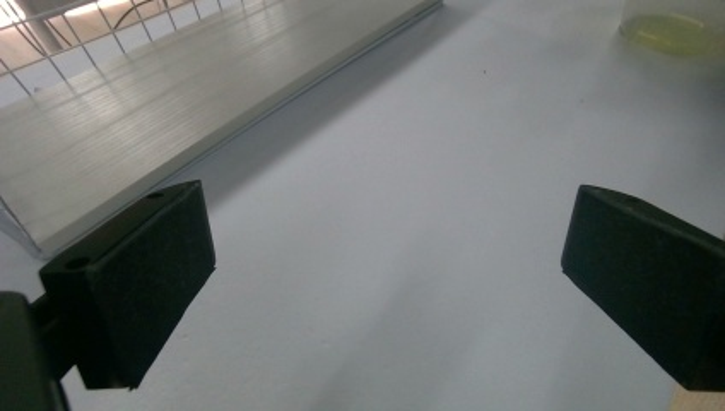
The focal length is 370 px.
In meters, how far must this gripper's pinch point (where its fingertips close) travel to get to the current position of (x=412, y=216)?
0.101

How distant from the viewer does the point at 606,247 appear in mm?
81

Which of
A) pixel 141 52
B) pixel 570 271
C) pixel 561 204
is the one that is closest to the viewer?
pixel 570 271

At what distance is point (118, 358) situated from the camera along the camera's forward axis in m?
0.063

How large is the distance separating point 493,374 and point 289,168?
0.529 ft

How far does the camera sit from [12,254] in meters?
0.203

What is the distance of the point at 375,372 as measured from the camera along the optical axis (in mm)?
159

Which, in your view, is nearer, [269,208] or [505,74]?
[269,208]

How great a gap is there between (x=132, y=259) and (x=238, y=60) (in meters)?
0.269

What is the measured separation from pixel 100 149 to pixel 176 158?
0.053m

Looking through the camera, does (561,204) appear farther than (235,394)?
Yes

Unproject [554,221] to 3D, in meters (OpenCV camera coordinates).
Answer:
(0.107, 0.009, 0.206)

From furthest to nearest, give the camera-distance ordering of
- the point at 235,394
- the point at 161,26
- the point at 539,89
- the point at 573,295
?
the point at 161,26 > the point at 539,89 > the point at 573,295 > the point at 235,394

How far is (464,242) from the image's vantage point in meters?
0.199

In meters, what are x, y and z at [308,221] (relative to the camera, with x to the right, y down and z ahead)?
(-0.031, 0.009, 0.211)

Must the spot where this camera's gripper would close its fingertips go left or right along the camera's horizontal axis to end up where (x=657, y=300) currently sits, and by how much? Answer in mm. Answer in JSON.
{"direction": "right", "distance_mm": 47}

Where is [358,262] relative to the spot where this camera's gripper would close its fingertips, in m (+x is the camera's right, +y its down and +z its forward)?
(-0.012, 0.028, 0.082)

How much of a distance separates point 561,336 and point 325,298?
11.0cm

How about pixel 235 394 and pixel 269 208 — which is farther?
pixel 269 208

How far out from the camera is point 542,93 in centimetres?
28.0

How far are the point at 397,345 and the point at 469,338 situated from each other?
0.107ft

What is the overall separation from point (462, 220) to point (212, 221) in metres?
0.142

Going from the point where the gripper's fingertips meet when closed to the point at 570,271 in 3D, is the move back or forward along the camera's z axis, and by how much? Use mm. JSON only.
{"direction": "back", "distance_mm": 19}

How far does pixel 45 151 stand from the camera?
0.236 metres

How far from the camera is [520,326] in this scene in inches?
6.68

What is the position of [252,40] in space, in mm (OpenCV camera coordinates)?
(-95, -142, 318)

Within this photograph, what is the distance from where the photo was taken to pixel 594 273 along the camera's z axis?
85 mm
